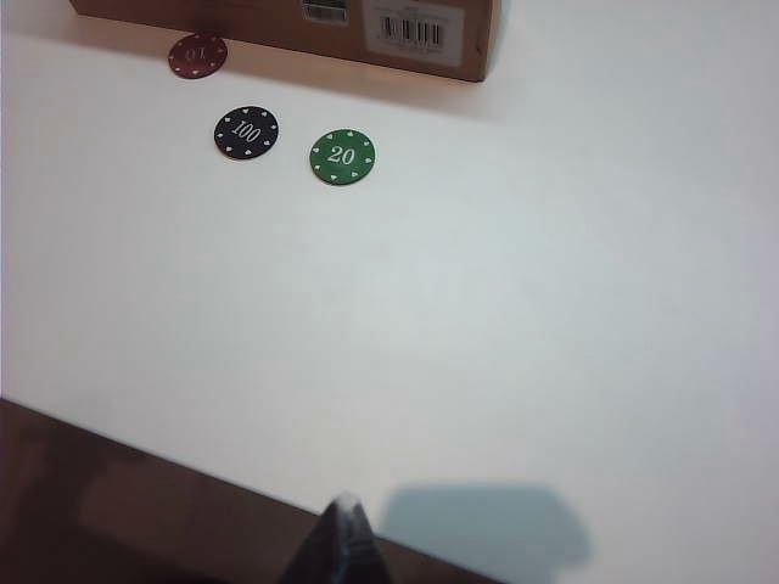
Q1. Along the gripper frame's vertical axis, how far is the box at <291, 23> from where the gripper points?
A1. 1.7 in up

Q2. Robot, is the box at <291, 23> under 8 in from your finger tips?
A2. no

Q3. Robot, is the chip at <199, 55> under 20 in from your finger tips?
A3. yes

